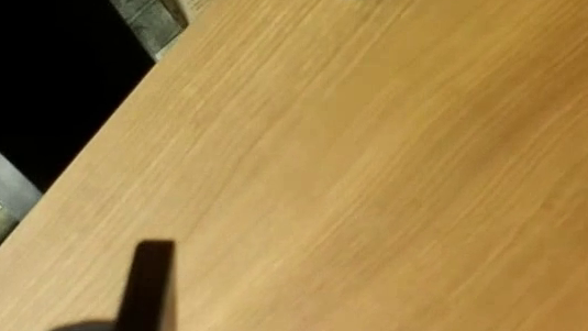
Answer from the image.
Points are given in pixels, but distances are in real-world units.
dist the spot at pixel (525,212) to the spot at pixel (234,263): 6 inches
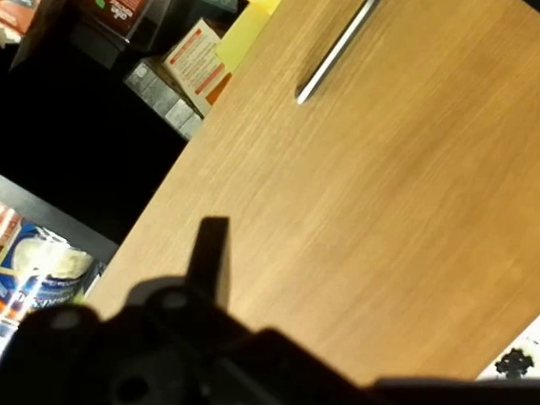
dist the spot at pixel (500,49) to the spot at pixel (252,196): 9 inches
